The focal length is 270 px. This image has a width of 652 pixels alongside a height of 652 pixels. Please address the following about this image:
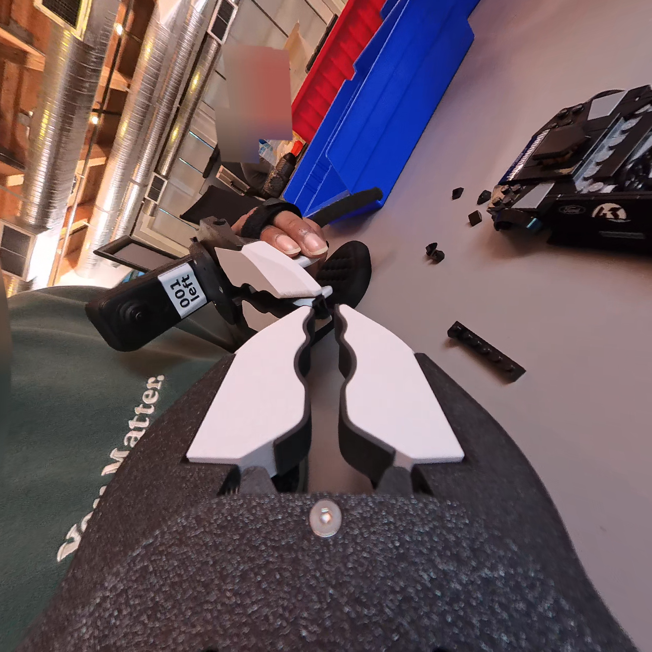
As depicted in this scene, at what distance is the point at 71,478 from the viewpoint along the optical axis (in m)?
0.18

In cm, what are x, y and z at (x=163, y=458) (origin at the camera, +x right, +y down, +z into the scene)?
(-3.8, 3.1, 6.3)

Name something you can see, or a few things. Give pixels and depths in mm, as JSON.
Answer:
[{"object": "part-built black lego car", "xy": [582, 176], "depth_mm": 135}, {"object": "long black plate", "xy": [485, 351], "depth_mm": 154}, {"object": "grey table", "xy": [529, 300], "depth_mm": 154}, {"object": "red bin", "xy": [328, 70], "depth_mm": 641}]

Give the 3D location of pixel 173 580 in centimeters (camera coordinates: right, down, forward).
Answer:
(-2.4, 3.9, 4.2)

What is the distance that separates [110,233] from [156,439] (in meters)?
6.14

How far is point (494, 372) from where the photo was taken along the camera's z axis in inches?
5.96

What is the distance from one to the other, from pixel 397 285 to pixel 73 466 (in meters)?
0.28

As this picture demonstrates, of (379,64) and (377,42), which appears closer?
(379,64)

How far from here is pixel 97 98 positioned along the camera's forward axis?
354.6 centimetres

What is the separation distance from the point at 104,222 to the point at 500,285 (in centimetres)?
595.2

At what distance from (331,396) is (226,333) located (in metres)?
0.21

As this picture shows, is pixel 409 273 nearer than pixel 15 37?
Yes

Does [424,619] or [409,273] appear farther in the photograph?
[409,273]

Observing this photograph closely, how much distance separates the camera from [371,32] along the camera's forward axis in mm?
614

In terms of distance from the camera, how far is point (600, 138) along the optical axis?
13.2 centimetres

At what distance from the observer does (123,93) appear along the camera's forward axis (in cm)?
409.7

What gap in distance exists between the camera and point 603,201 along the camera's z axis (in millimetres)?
120

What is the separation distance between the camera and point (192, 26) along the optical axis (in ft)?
13.22
